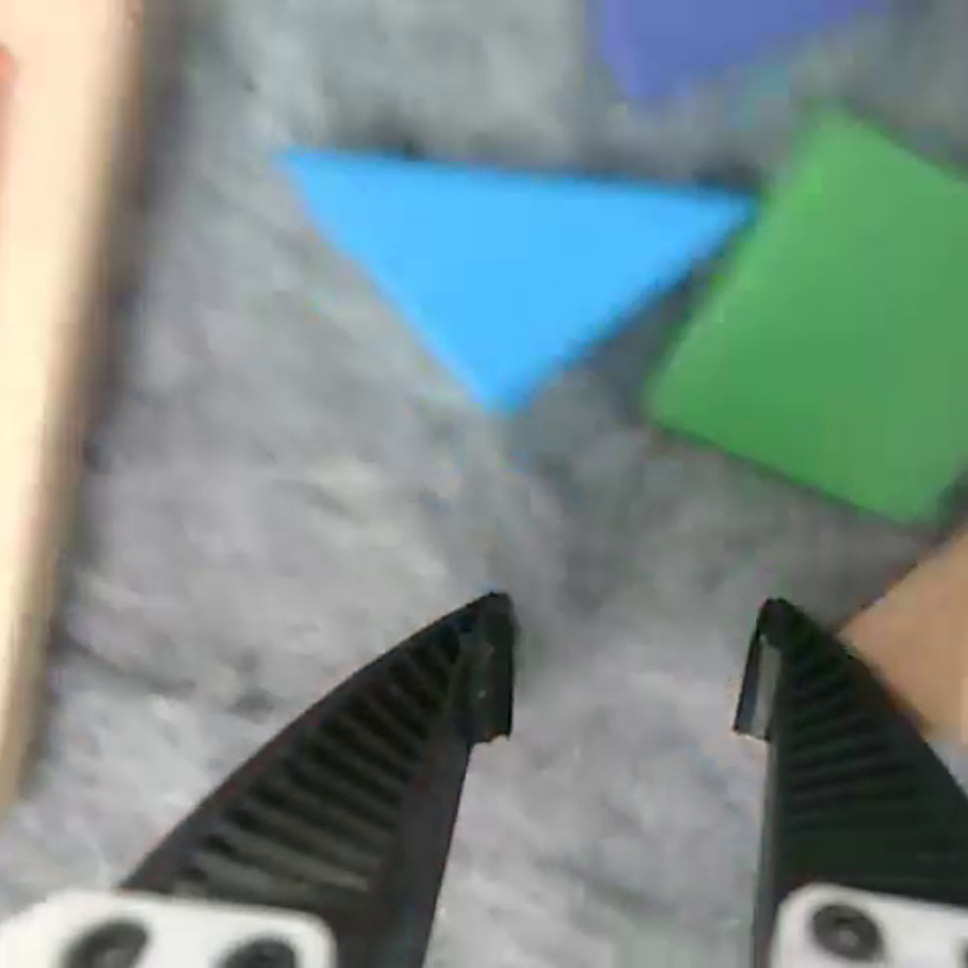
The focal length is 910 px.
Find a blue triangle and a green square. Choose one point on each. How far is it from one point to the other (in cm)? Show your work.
Blue triangle: at (521, 253), depth ≈ 9.1 cm
Green square: at (876, 323), depth ≈ 9.6 cm
Gap across the image ≈ 3.7 cm
Depth gap = 9.6 - 9.1 = 0.5 cm
Distance = √(gap across the image² + depth gap²) = √(3.7² + 0.5²) = 3.7 cm
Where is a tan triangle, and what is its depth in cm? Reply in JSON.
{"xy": [958, 616], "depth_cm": 10.3}
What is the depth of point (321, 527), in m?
0.118
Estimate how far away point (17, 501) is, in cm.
10.7
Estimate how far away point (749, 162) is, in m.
0.097
